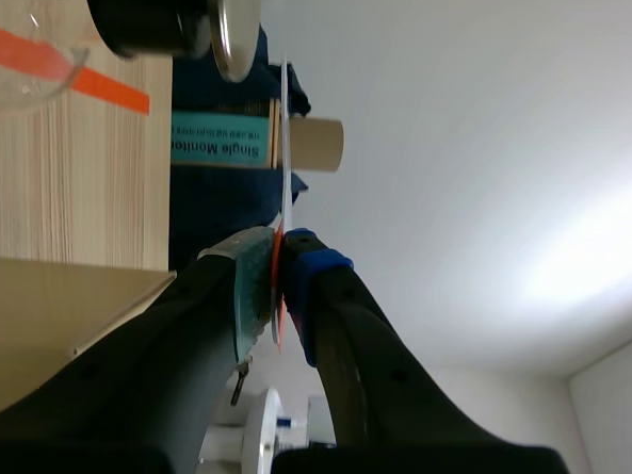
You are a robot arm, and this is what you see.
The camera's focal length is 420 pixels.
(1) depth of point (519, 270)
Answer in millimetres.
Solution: 1585
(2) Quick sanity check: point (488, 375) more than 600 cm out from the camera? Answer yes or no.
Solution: No
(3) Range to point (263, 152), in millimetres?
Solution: 576
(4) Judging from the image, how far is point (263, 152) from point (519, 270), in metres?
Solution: 1.342
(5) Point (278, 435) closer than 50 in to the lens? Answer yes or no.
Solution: No
